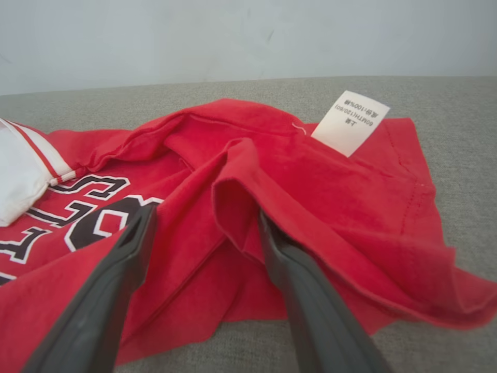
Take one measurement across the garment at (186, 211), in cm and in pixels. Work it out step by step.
Physical size ≈ 13.0 cm
Endpoints: (180, 111), (196, 341)
Size in pixels = √((196 − 180)² + (341 − 111)²) = 231 px
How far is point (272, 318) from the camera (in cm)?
11.1
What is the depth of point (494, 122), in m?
0.182
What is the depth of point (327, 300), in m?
0.065
